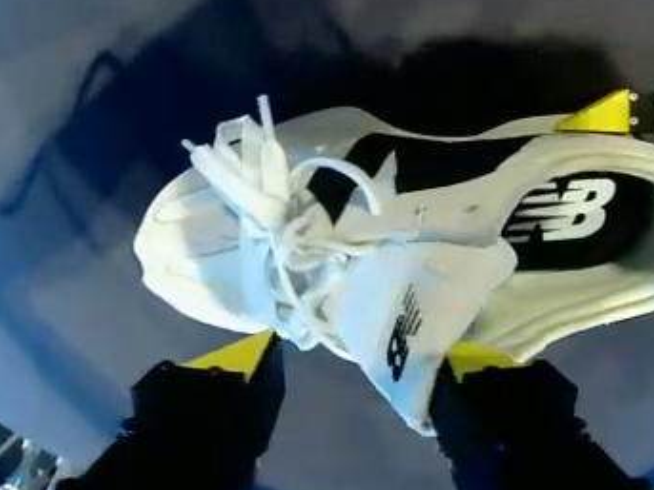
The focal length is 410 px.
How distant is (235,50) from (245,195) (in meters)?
0.12

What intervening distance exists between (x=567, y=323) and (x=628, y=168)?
0.217 ft

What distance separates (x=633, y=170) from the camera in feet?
0.39

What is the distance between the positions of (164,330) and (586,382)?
315 mm

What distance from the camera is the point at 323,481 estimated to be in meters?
0.32

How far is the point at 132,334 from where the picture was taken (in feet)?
0.98

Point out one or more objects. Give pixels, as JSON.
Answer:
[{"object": "raised shoe tongue", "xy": [397, 326]}]

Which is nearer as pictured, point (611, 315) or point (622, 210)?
point (611, 315)

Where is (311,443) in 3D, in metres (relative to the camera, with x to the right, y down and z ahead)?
(-0.014, 0.161, 0.299)

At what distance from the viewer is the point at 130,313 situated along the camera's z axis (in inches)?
11.51

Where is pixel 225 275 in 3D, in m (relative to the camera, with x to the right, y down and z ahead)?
(-0.049, 0.016, 0.192)

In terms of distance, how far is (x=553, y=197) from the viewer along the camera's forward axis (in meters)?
0.17

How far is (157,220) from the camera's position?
0.20 metres

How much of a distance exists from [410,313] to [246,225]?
2.61 inches

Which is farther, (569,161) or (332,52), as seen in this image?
(332,52)

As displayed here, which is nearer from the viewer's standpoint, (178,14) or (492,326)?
(492,326)

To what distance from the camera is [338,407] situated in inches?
11.00

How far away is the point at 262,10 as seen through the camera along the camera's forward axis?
0.20m
